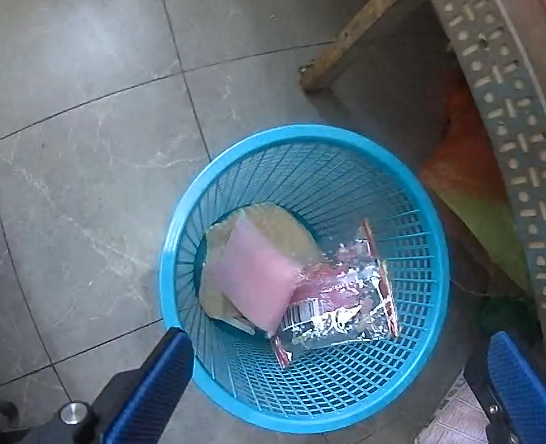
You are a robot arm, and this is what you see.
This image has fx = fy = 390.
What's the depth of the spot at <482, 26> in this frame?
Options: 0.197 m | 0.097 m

0.197 m

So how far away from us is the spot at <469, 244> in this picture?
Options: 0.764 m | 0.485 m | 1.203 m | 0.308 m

0.485 m

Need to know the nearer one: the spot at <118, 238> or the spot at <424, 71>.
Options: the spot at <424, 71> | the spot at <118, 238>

the spot at <118, 238>

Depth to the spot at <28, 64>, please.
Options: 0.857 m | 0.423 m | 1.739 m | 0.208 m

0.423 m

